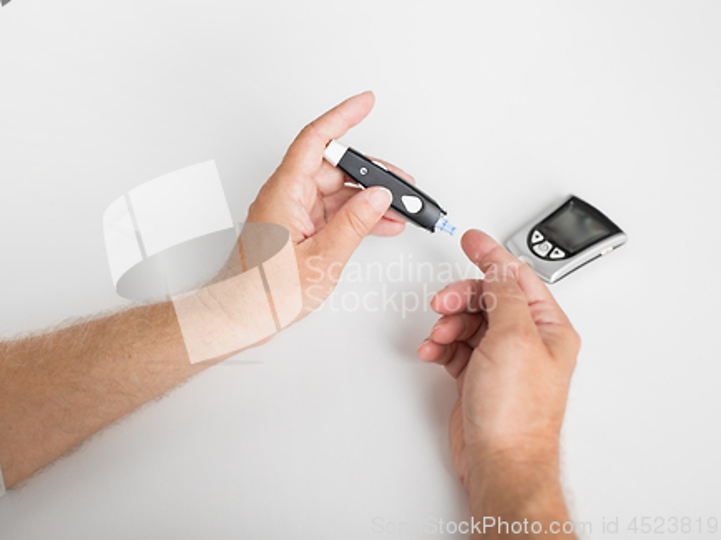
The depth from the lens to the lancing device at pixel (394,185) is 55.7 centimeters.
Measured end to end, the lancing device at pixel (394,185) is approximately 10.8 centimeters.
